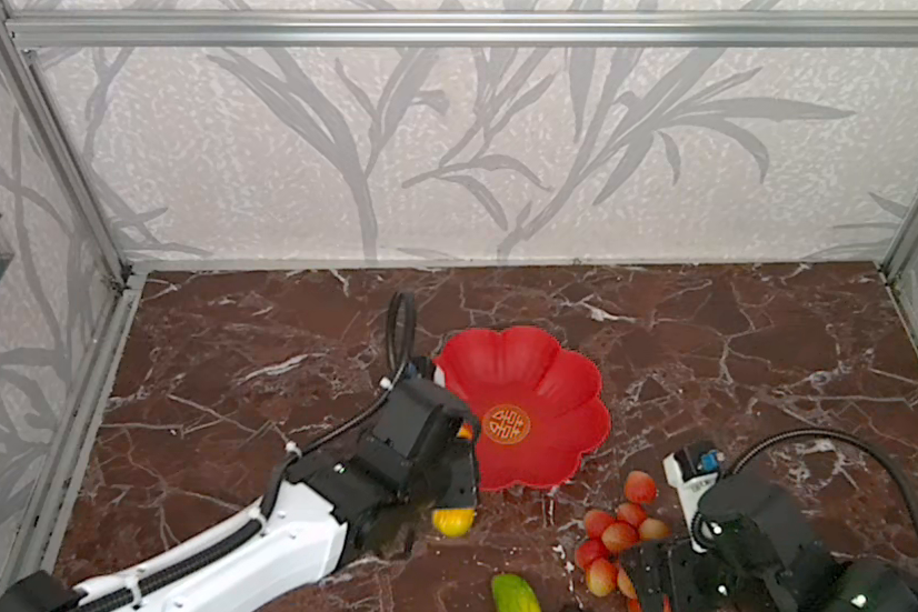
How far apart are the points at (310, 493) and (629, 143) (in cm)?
73.4
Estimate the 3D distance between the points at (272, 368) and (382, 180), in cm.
30.7
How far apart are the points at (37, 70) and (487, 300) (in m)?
0.650
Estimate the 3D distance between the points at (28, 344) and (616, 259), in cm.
83.7
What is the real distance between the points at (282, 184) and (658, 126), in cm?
53.0
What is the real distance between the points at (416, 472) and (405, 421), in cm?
4.3
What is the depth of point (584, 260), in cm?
127.1
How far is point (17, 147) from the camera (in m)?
1.025
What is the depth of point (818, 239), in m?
1.265
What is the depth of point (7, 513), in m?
1.006
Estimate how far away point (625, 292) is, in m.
1.217
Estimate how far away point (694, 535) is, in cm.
73.7
